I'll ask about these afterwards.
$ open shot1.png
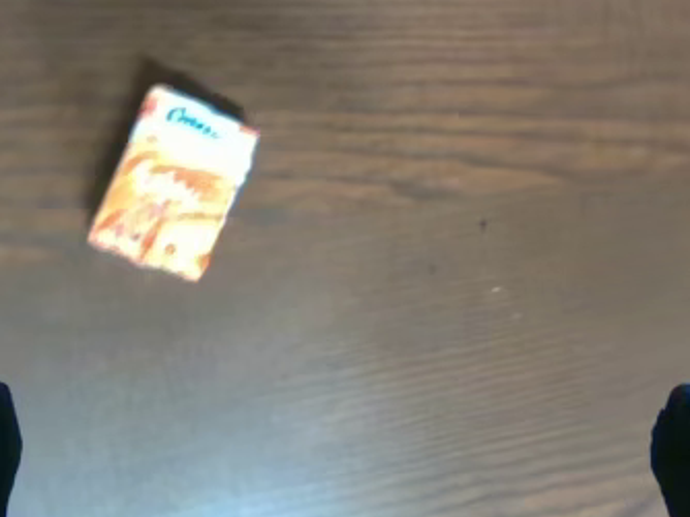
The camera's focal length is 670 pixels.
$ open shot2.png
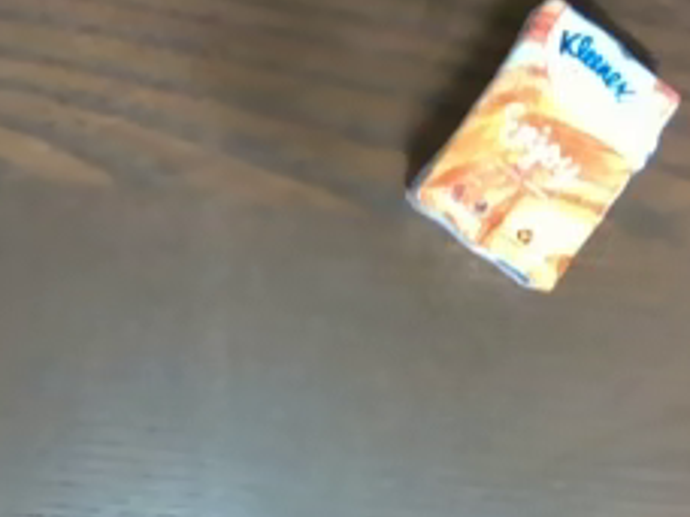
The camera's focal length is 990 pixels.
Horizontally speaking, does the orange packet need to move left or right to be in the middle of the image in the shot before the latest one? Right
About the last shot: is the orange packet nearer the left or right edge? Right
